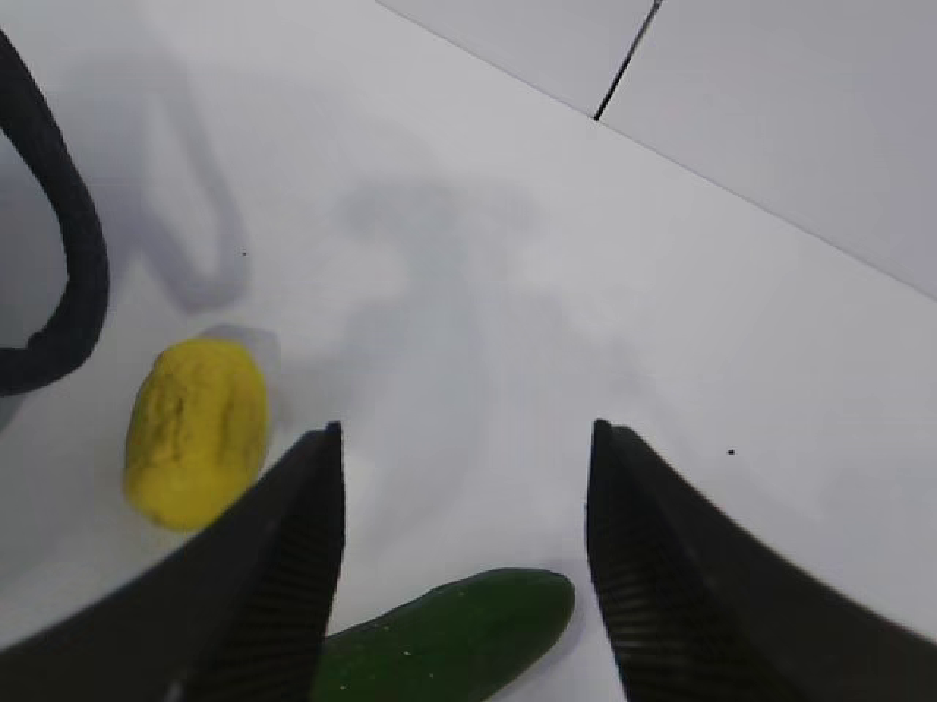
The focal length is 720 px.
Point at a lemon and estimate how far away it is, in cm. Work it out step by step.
Location: (198, 427)
Edges: (131, 414), (269, 442)
Size in the image = √((269 - 131)² + (442 - 414)²) = 141 px
Real size ≈ 4.7 cm
Distance from the camera = focal length · real size / size in the image = 720 · 4.7 / 141 = 24.0 cm
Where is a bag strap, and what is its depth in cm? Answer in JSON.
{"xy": [87, 252], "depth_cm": 19.1}
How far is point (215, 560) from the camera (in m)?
0.079
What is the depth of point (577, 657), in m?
0.269
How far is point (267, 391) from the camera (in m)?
0.299
